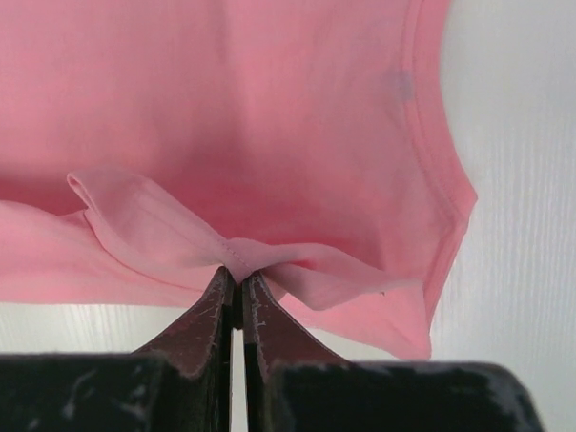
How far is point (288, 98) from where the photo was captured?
248mm

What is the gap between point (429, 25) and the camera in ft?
0.784

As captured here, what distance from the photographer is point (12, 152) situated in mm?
258

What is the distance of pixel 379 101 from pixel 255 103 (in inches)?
2.88

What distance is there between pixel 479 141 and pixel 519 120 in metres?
0.024

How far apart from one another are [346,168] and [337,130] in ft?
0.078

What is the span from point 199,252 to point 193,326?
71mm

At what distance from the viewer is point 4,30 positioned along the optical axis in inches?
9.56

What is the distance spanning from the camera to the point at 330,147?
253mm

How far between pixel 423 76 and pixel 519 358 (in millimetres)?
189

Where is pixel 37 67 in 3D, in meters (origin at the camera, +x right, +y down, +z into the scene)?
(-0.159, -0.095, 0.247)

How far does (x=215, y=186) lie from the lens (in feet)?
0.852

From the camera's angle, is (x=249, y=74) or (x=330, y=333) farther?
(x=330, y=333)

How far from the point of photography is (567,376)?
0.279 m

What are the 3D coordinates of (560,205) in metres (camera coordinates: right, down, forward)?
(0.161, -0.006, 0.258)

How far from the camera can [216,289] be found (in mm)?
114

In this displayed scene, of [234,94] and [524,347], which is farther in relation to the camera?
[524,347]

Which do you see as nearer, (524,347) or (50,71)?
(50,71)

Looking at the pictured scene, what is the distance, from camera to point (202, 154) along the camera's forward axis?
25.6 centimetres

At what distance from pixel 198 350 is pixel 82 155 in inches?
8.93

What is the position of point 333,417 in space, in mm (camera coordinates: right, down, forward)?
(3, 15, 32)
